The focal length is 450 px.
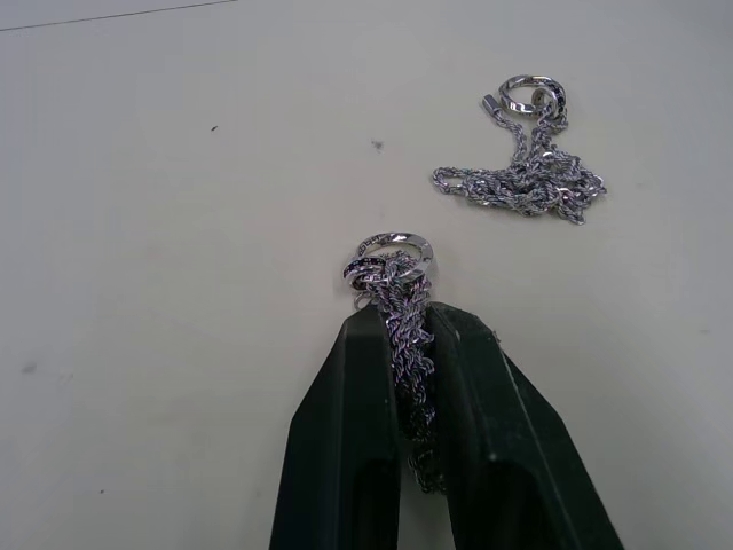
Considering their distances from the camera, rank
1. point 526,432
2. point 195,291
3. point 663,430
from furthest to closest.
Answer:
1. point 195,291
2. point 663,430
3. point 526,432

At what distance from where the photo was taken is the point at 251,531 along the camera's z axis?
0.08 meters

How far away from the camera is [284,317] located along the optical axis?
104mm

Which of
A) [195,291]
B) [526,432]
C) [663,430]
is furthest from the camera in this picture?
[195,291]

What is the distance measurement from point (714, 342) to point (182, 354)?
0.12 metres

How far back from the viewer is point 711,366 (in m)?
0.10

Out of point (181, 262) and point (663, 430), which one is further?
point (181, 262)

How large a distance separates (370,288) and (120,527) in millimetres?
67

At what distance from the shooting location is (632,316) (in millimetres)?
102

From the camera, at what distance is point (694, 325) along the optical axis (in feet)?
0.33

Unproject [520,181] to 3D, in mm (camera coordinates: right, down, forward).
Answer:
(40, -24, 118)

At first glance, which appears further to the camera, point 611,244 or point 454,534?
point 611,244

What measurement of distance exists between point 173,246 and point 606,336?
108 millimetres

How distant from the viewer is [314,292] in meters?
0.11

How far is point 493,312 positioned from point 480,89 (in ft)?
0.27

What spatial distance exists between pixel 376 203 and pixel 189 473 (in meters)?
0.08

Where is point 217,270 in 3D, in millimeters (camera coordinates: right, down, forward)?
(-38, -1, 112)

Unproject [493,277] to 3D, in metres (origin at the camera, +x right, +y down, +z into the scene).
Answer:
(0.031, 0.001, 0.110)

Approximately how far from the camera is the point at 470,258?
11.3cm

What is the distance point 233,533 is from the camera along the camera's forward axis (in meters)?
0.08

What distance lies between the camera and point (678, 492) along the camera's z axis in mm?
82

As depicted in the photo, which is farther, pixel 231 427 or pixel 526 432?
pixel 231 427

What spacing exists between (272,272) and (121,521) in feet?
0.20
